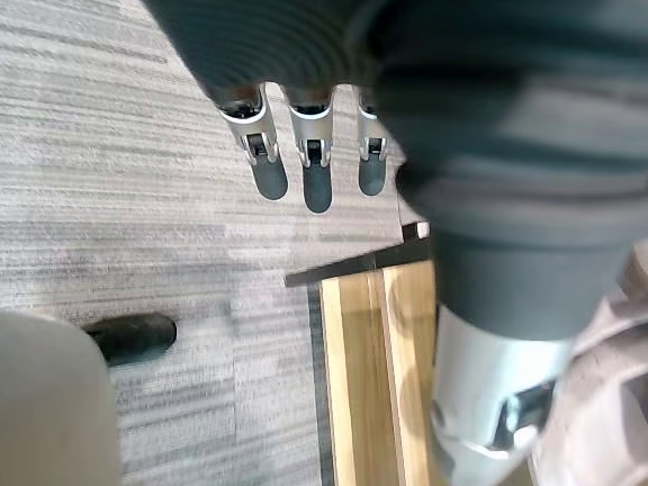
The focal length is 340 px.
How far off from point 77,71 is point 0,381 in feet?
1.781

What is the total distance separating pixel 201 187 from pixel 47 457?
47.2cm

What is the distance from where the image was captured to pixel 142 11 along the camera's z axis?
0.570 m

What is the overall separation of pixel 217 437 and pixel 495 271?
585 mm

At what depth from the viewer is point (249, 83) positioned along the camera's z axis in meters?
0.079

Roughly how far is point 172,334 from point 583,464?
1.606 ft

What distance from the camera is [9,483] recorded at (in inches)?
4.99

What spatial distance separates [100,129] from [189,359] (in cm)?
36.7

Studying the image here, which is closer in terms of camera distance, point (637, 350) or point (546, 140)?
point (546, 140)

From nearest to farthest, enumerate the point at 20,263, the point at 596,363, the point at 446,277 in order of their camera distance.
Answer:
1. the point at 446,277
2. the point at 596,363
3. the point at 20,263

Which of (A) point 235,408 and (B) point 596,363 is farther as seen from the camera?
(A) point 235,408

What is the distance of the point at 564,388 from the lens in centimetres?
22.7

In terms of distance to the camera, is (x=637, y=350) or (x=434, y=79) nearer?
(x=434, y=79)

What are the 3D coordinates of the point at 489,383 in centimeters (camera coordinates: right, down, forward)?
(3.3, 2.8, 6.6)

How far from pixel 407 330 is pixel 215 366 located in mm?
326

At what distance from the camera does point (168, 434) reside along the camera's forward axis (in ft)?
1.630

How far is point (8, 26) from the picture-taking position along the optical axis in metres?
0.489

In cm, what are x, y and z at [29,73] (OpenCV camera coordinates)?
(-41.1, -23.7, 49.3)

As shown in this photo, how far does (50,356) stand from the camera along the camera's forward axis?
0.557 feet

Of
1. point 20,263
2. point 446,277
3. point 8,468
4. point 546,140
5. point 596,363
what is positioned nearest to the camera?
point 546,140

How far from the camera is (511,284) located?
0.178 feet

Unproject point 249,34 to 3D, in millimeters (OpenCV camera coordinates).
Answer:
(-14, -38, 63)

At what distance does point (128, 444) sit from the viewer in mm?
475
